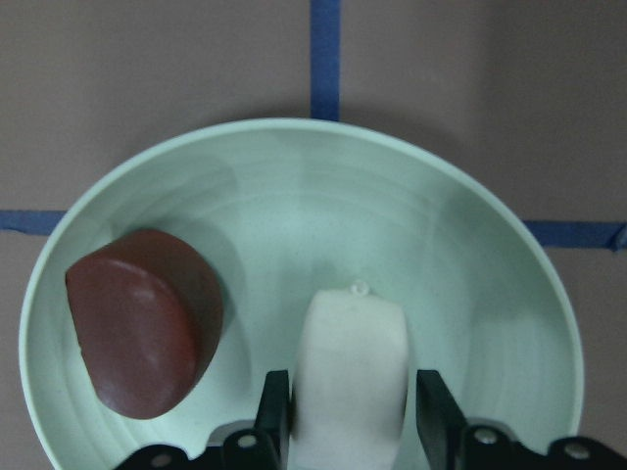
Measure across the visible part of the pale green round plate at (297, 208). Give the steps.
True span: about 17.7 cm
Opposite edges: (25, 301), (557, 277)
Apparent span = sqrt((557 - 25)^2 + (301 - 277)^2) = 533 px
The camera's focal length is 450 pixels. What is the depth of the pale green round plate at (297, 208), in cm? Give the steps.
Distance = focal length * true span / apparent span = 450 * 17.7 / 533 = 14.9 cm
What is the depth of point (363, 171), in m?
0.149
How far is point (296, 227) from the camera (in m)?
0.165
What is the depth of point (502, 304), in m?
0.158
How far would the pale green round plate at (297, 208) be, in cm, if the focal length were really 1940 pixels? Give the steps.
Distance = focal length * true span / apparent span = 1940 * 17.7 / 533 = 64.4 cm
